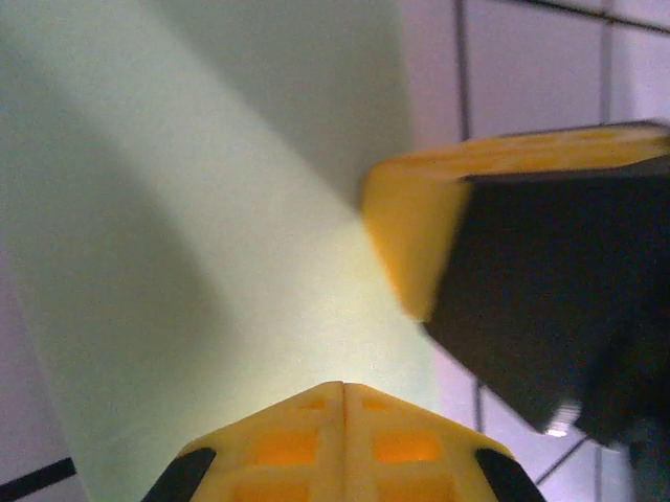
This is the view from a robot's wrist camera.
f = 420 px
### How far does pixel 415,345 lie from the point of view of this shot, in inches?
Roughly 5.1 in.

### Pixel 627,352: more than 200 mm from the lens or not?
No.

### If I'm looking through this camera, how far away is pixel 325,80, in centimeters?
Roughly 10.2 cm.

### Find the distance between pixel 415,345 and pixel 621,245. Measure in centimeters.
Roughly 7.2 cm.

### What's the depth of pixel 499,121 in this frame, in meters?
Roughly 0.143 m.

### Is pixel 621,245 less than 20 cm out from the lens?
Yes.

